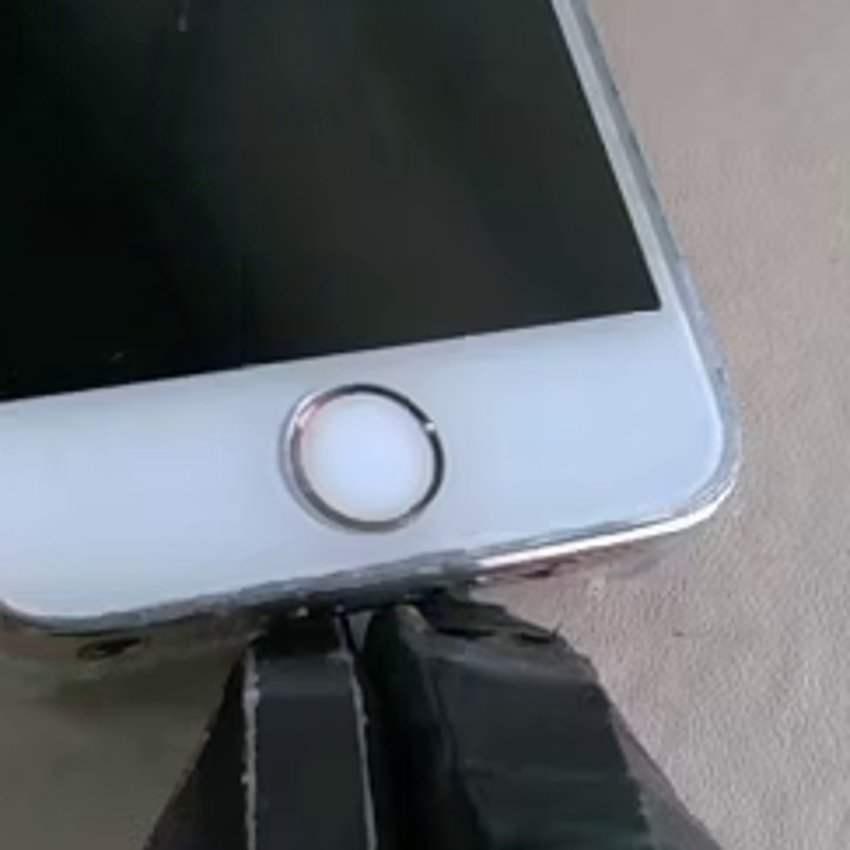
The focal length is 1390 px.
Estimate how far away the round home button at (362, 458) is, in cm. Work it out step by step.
True size ≈ 1.1 cm
Edge pixels: (288, 458), (442, 458)
Apparent size = 442 - 288 = 154 px
Distance = focal length × true size / apparent size = 1390 × 1.1 / 154 = 9.9 cm
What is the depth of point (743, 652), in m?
0.111
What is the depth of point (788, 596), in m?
0.113
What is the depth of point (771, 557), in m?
0.114
